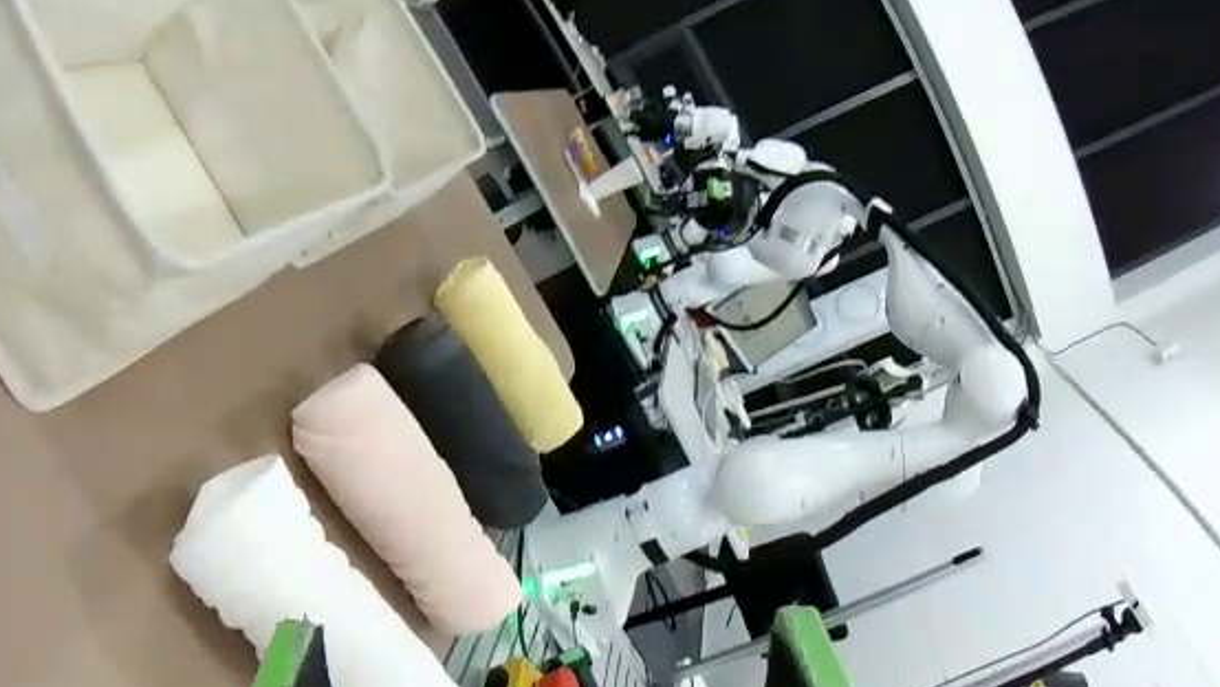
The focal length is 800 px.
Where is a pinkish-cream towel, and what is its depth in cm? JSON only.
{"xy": [360, 439], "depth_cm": 52.4}
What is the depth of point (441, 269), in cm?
89.2
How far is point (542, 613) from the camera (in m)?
1.054
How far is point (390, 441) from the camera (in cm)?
53.6
